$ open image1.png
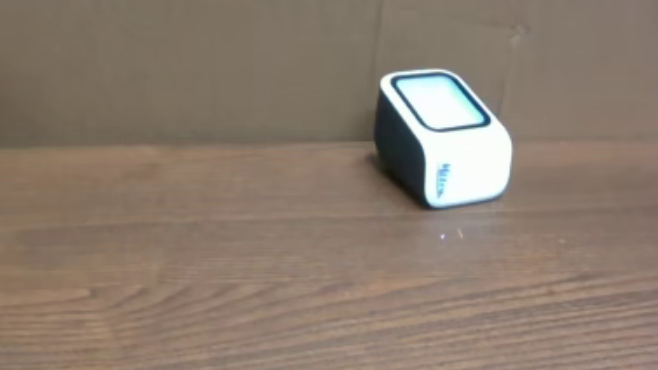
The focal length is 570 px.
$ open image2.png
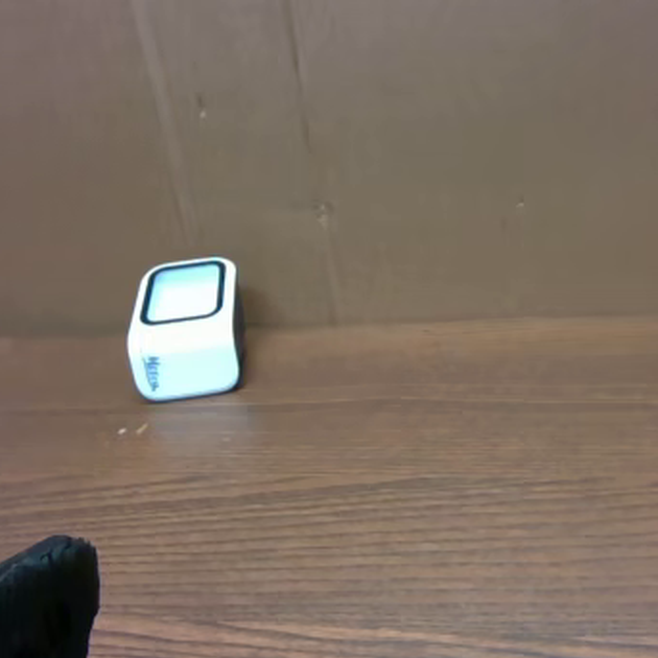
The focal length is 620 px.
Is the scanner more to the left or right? left
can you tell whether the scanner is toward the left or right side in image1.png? right
